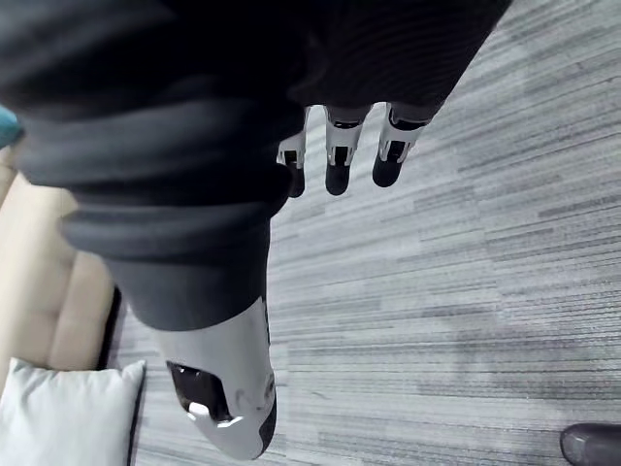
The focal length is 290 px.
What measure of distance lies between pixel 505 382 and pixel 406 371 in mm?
160

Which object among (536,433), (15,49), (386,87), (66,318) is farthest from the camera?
(66,318)

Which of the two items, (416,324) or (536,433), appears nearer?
(536,433)

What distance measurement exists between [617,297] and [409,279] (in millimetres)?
310

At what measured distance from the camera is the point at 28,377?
859mm

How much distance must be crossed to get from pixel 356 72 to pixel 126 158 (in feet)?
0.150

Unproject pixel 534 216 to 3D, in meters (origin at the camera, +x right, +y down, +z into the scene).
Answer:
(0.415, -0.049, 0.523)

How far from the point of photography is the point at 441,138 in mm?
662

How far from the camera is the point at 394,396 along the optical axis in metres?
0.564

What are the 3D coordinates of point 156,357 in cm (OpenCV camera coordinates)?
(-51.3, 40.1, 102.9)

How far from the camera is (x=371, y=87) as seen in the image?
0.066 meters

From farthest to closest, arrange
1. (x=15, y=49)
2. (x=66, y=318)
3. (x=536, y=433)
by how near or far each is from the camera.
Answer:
(x=66, y=318) > (x=536, y=433) > (x=15, y=49)

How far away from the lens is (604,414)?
0.402 m

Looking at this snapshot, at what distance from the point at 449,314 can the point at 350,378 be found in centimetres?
24.3

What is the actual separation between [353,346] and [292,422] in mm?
230

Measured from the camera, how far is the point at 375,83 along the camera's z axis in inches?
2.53

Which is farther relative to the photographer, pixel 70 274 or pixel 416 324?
pixel 70 274

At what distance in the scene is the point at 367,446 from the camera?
0.566m

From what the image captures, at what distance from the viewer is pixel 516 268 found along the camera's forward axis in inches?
20.33

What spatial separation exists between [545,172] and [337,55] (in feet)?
2.154

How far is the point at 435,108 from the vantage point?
0.338 ft

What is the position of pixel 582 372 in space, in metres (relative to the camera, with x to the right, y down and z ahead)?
(0.420, 0.193, 0.431)

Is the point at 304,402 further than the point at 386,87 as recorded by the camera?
Yes
